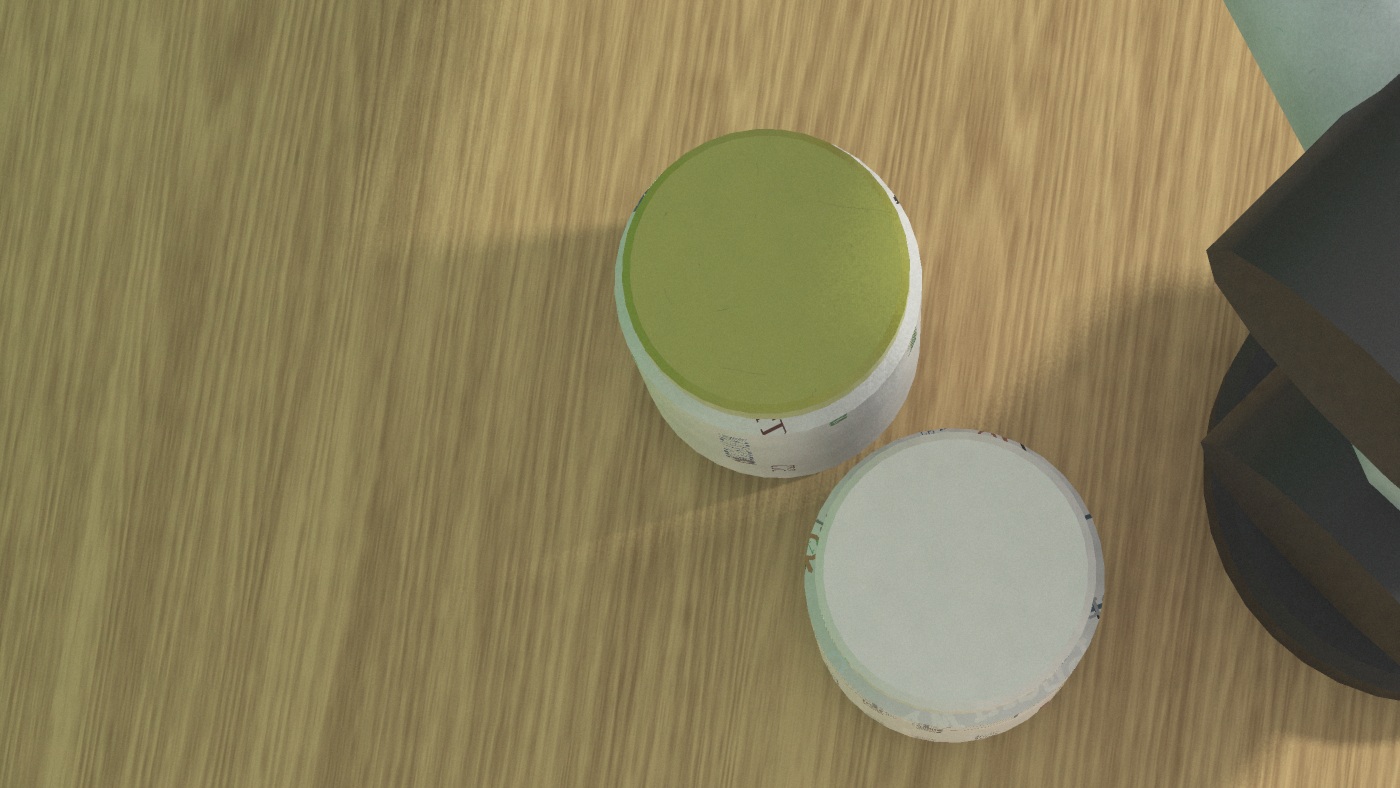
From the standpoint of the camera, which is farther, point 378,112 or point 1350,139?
point 378,112

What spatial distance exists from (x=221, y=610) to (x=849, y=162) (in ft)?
0.747

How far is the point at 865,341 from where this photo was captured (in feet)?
3.267

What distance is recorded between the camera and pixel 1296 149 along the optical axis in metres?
1.122

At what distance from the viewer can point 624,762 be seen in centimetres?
111.0

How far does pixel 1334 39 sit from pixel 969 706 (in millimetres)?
238

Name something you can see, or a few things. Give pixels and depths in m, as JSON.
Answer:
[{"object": "jar", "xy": [953, 584], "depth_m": 1.002}]

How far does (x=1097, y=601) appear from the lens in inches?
40.10

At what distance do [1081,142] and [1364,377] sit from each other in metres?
0.347

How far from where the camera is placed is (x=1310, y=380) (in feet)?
2.728

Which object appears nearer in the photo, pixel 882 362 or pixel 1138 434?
pixel 882 362

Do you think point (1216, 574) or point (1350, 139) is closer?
point (1350, 139)

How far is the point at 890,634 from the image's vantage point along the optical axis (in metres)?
1.001

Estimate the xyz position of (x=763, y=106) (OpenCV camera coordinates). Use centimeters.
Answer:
(1.7, -7.6, 113.0)

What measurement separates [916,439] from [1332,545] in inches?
3.98

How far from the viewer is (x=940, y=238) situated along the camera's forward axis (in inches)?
44.23

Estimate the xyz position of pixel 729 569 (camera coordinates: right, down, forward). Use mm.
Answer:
(8, 46, 1115)

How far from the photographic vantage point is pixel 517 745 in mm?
1112
